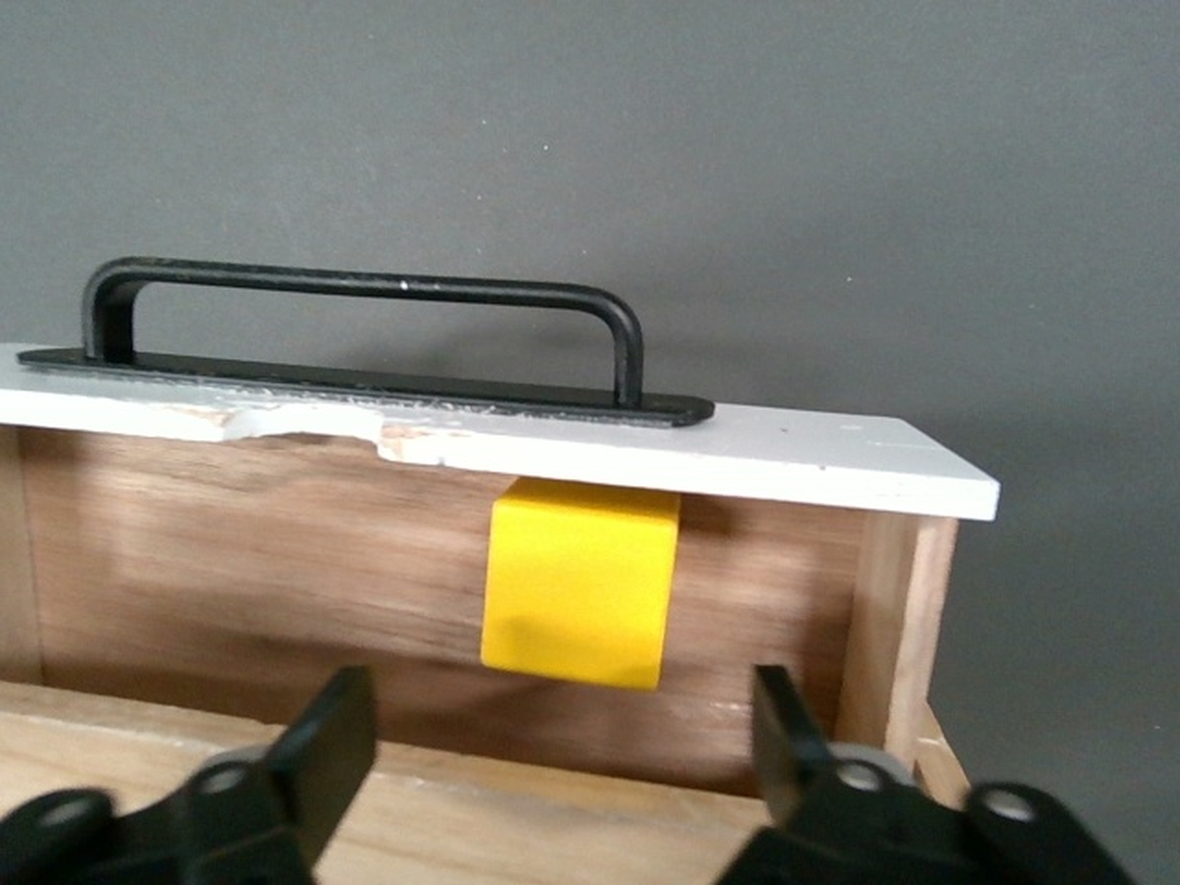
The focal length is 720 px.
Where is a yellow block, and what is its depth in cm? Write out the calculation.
Location: (583, 554)
Edge pixels: (486, 573), (668, 592)
Apparent span = sqrt((668 - 486)^2 + (592 - 573)^2) = 183 px
Real span ≈ 4.8 cm
Depth = focal length * real span / apparent span = 720 * 4.8 / 183 = 18.9 cm
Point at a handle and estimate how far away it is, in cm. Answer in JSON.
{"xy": [113, 290], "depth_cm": 19.8}
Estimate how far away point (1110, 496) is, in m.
0.33
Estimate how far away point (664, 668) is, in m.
0.23
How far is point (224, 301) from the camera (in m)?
0.36
